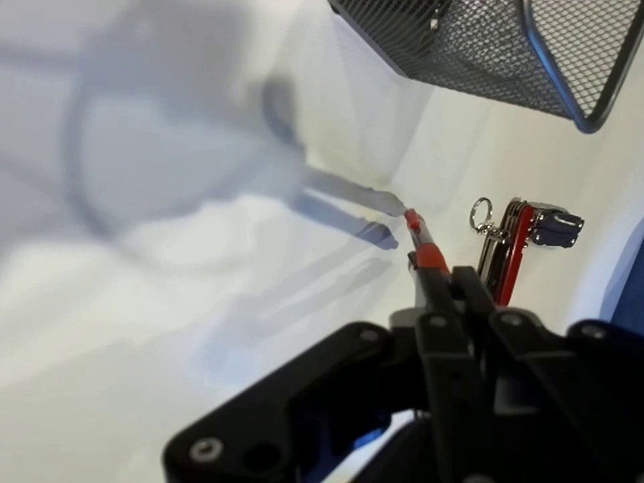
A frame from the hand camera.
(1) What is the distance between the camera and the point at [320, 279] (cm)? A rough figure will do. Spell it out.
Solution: twenty-nine centimetres
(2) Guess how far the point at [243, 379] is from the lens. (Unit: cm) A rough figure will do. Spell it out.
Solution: twenty-eight centimetres
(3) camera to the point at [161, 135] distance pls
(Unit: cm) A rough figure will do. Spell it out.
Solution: twenty-one centimetres
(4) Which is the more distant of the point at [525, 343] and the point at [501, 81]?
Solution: the point at [501, 81]
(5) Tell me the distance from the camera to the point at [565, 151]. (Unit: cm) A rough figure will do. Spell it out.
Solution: forty-three centimetres
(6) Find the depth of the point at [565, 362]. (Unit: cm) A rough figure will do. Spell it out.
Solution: ten centimetres
